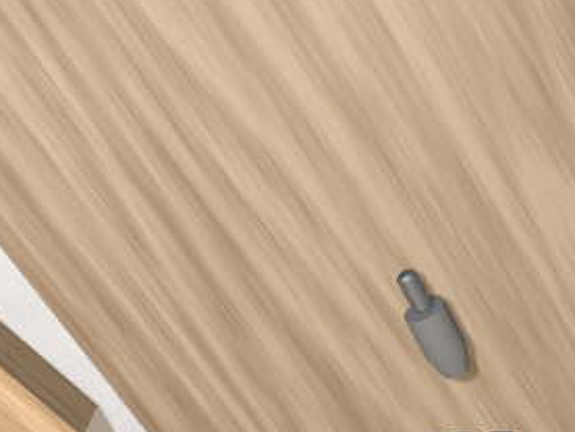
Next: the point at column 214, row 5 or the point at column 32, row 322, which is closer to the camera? The point at column 214, row 5
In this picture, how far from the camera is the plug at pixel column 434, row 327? 21.6 cm
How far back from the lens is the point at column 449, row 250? 22.0 cm
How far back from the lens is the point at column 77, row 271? 22.9 cm
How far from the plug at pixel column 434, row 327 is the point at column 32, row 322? 10.5 cm
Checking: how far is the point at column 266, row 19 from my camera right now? 20.2 cm
